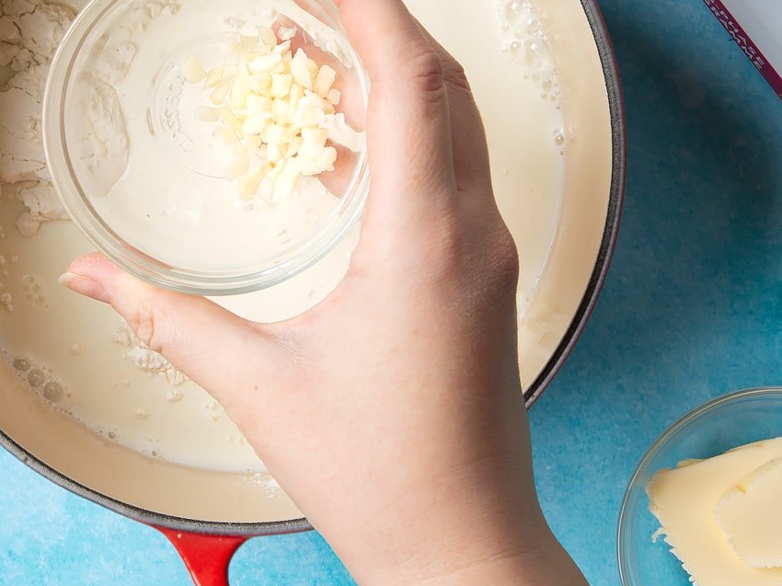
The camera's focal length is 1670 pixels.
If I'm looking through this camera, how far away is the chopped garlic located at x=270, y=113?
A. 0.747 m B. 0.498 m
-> B
